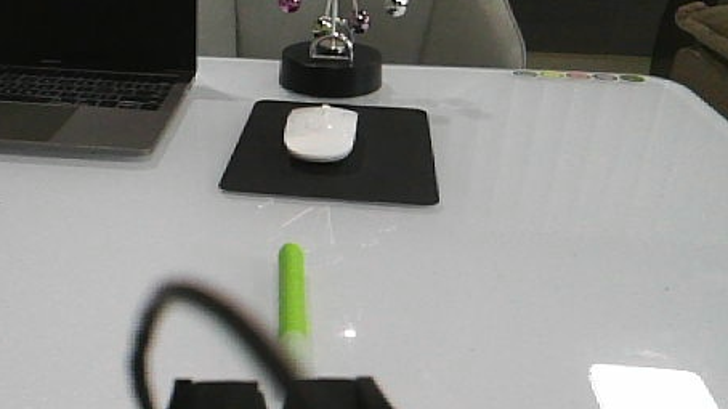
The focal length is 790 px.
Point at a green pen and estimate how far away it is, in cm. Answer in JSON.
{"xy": [292, 259], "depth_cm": 47.3}
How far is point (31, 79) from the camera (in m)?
0.779
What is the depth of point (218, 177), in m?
0.612
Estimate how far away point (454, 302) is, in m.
0.464
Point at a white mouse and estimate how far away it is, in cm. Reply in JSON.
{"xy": [321, 130], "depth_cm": 64.3}
